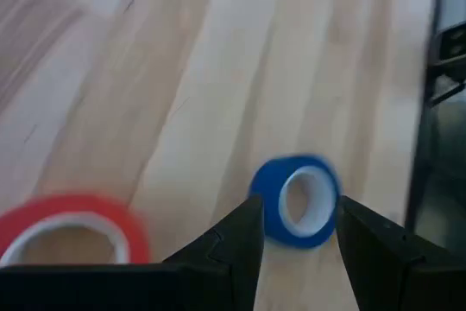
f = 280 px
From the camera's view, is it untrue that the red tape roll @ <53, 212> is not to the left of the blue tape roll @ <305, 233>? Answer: yes
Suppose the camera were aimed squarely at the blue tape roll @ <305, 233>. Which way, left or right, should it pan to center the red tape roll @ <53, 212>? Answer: left
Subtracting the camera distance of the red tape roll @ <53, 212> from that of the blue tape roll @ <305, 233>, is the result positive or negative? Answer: positive
